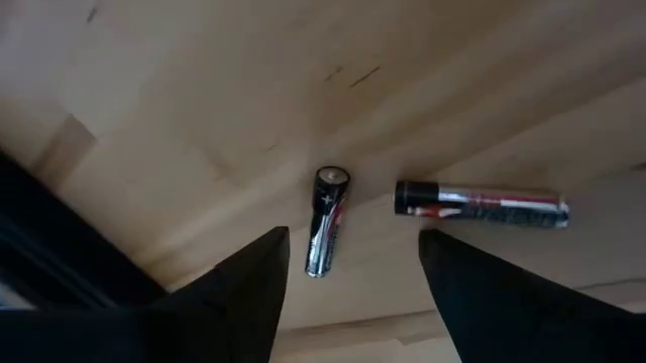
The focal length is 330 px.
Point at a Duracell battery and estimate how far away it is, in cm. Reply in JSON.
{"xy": [528, 208], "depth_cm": 8.7}
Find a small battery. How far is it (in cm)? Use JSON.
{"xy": [333, 176], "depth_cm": 9.7}
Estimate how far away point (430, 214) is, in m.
0.10
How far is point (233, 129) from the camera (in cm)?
10.2
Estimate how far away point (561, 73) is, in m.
0.07
